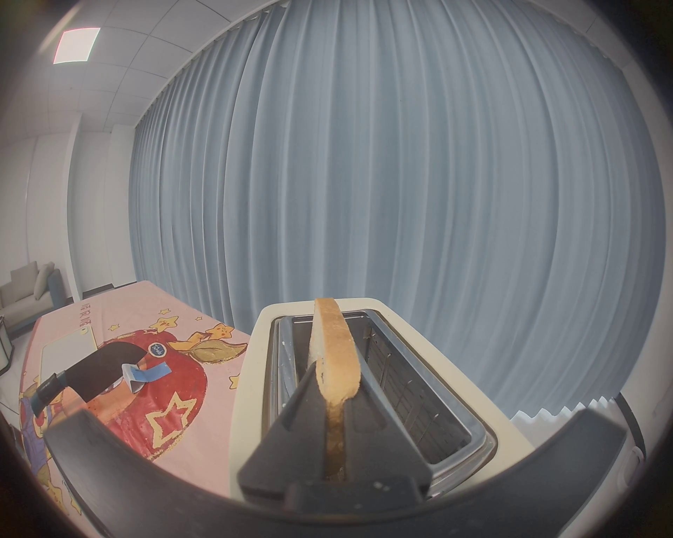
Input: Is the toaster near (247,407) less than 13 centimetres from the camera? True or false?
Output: True.
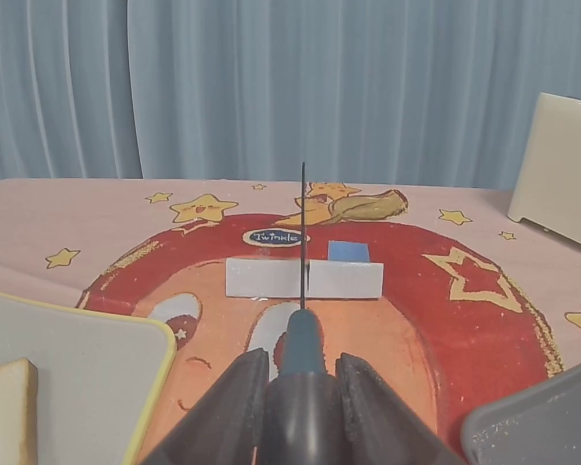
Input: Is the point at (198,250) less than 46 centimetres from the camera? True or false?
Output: True.
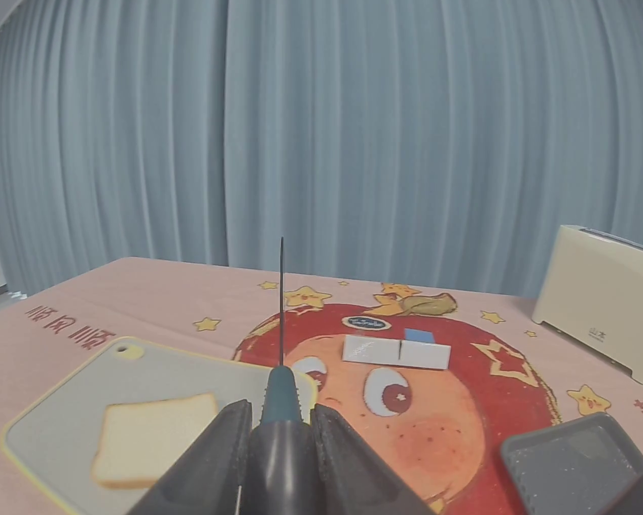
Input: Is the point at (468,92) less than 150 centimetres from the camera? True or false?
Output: True.
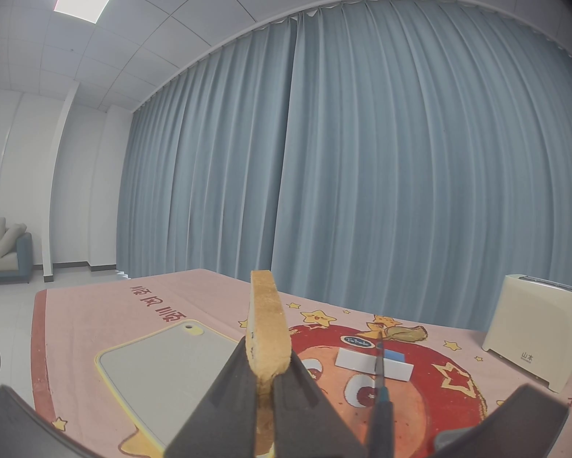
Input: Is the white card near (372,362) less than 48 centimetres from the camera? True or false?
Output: True.
